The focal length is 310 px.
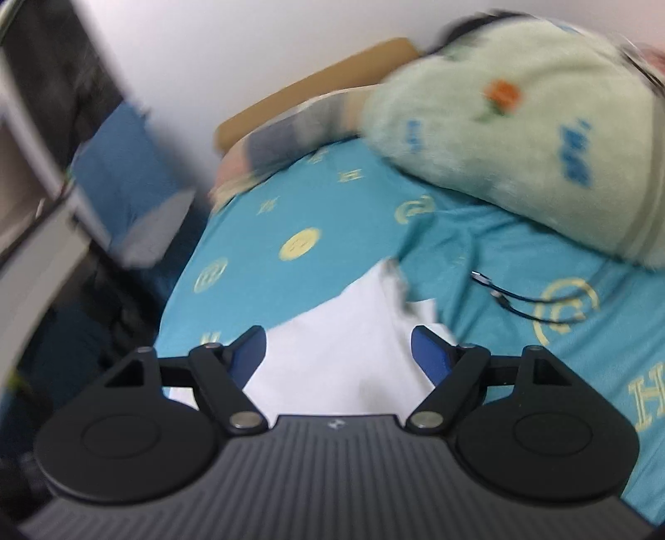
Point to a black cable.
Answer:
[528,299]

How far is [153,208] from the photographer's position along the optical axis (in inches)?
44.85

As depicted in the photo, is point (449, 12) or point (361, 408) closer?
point (361, 408)

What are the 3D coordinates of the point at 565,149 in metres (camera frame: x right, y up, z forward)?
(0.209, 0.100, 0.214)

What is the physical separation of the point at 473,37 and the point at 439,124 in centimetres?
13.8

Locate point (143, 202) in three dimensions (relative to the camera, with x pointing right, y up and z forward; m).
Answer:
(-0.846, 0.243, 1.132)

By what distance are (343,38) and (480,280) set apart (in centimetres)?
104.0

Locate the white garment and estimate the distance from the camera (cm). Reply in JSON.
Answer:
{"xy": [345, 345], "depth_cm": 27.8}

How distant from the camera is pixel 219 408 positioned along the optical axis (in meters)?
0.060

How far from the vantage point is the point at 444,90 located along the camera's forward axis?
324mm

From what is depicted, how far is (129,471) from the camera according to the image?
0.034 metres

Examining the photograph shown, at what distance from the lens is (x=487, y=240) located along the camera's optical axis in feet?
1.122

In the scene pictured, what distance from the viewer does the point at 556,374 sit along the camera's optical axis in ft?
0.221

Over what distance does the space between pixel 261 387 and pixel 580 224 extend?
14.02 inches

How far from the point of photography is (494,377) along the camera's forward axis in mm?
82

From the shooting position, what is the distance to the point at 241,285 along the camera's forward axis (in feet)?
1.581

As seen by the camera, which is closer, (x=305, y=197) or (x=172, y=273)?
(x=305, y=197)

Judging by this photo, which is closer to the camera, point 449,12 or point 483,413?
point 483,413

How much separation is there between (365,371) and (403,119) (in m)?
0.343
